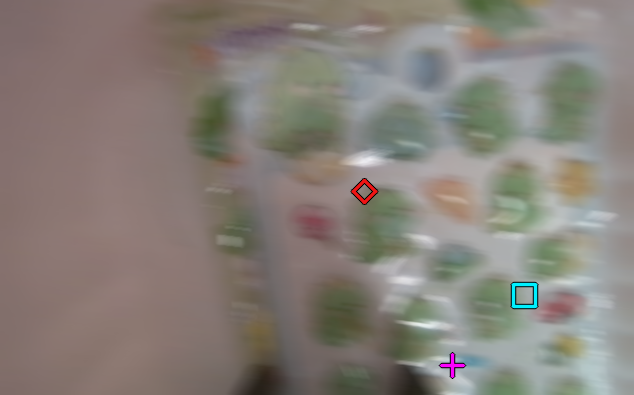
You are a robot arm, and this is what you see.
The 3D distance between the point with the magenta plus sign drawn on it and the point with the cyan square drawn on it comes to 3.1 centimeters.
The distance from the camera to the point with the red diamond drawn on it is 9.3 centimeters.
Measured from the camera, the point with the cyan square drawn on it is 10.5 centimeters away.
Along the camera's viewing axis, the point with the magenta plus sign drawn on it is 10.5 centimeters out.
